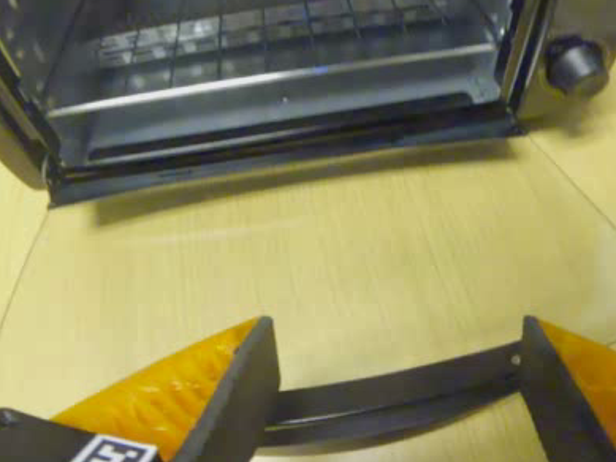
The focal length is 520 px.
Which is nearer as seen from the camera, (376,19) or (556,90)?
(556,90)

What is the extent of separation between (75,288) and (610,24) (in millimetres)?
319

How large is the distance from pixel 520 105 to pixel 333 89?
0.10m

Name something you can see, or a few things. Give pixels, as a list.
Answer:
- black toaster oven (277,3)

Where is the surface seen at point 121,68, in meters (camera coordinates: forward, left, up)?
(0.284, 0.116, 0.104)

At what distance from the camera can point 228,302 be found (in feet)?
0.82

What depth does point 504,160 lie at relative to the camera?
283 millimetres

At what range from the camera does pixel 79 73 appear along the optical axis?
270 mm

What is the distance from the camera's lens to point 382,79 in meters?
0.26

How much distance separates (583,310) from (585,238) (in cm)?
5.0

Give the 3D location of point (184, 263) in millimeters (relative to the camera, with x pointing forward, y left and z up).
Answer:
(265, 64, -21)

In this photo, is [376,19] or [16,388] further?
[376,19]

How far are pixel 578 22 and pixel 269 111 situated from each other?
0.544 feet

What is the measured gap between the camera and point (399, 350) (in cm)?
22.8

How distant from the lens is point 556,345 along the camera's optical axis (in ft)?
0.40

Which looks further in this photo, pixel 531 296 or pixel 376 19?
pixel 376 19

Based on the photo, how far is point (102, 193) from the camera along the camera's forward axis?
26.4 centimetres

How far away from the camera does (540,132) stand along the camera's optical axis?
0.960ft
